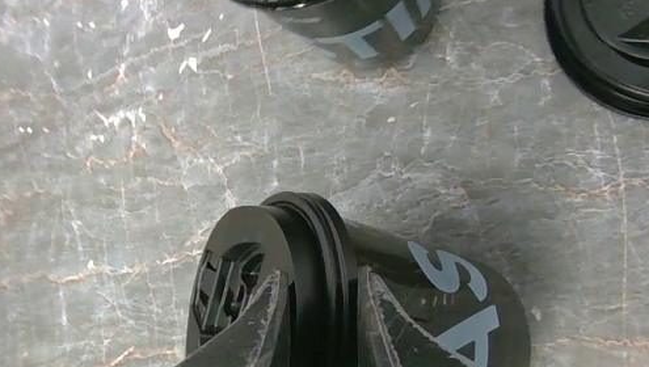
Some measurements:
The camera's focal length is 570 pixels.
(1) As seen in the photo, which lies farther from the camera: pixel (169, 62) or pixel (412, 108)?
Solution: Pixel (169, 62).
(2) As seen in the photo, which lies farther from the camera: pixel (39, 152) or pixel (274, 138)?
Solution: Pixel (39, 152).
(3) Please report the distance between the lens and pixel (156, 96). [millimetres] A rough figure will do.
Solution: 329mm.
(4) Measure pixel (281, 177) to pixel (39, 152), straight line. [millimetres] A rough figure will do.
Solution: 171mm.
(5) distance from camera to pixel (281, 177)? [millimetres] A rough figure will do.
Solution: 288mm.
